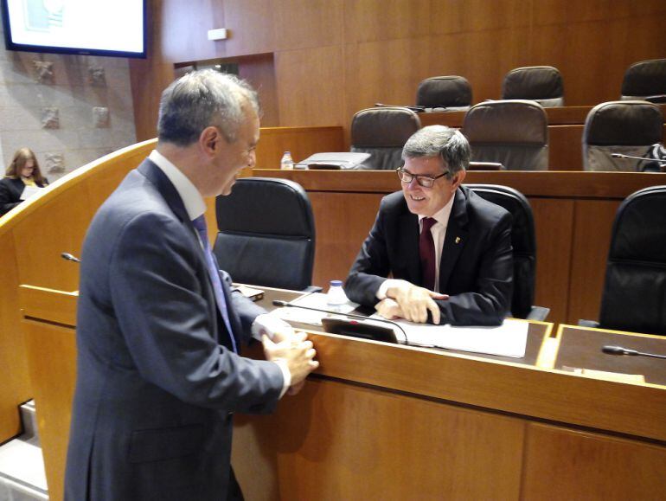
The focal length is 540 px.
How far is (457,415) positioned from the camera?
43.6 inches

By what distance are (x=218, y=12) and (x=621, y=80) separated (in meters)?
4.51

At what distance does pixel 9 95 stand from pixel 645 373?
6.53m

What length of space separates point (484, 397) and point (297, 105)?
5.68 m

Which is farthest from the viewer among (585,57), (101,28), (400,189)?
(101,28)

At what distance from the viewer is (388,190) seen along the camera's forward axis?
9.28ft

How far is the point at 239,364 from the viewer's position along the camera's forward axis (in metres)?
1.06

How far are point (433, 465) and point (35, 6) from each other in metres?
6.42

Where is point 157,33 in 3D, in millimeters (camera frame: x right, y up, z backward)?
(-2270, 2813, -7055)

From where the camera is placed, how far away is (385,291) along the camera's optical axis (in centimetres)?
159

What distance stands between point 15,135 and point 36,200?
404 cm

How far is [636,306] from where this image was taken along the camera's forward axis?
1842 mm

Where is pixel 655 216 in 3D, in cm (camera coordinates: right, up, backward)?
(105, 11, -177)

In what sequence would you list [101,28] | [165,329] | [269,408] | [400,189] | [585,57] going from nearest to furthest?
[165,329]
[269,408]
[400,189]
[585,57]
[101,28]

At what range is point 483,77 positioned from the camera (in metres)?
5.41

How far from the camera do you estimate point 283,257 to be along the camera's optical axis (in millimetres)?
2318

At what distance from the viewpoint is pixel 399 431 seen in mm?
1173

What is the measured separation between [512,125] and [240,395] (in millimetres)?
2774

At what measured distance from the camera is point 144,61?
7.23 meters

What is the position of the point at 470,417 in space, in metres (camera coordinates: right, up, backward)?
(0.28, -0.34, -1.10)

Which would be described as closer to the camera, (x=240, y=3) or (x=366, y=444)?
(x=366, y=444)

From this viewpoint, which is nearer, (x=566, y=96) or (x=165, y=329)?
(x=165, y=329)

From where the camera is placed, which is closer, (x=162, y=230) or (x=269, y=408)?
(x=162, y=230)
